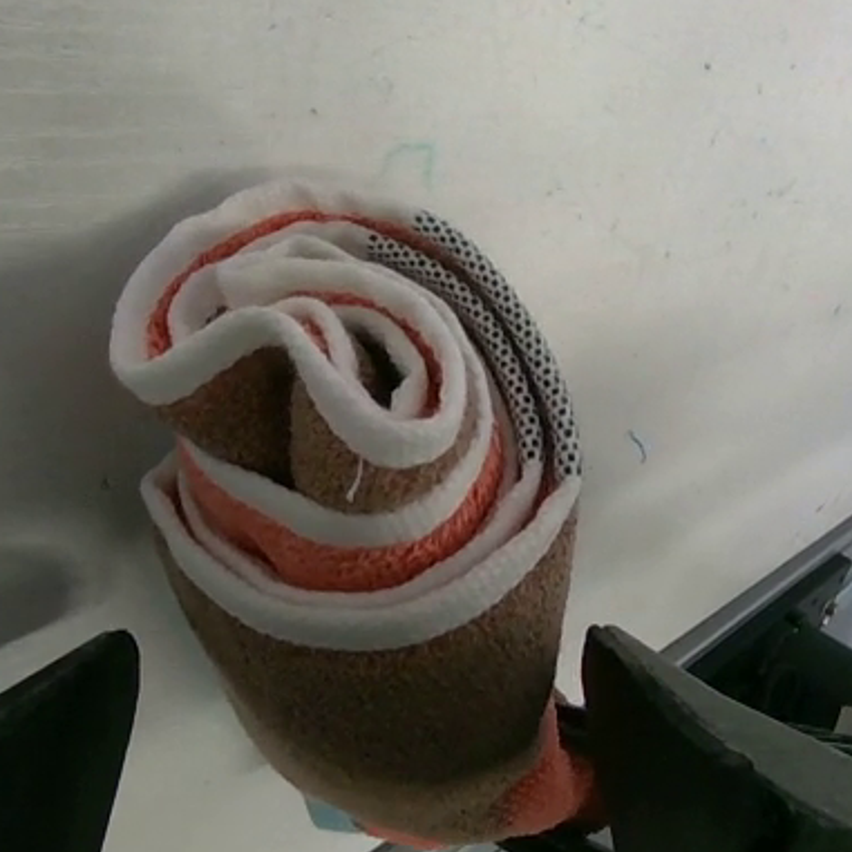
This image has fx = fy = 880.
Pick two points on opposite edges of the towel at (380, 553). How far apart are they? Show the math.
Actual size ≈ 10.7 cm
Opposite edges: (296, 185), (446, 841)
Size in pixels = √((446 - 296)² + (841 - 185)²) = 673 px
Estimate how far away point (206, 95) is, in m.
0.13
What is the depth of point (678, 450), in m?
0.31
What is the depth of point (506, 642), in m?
0.12
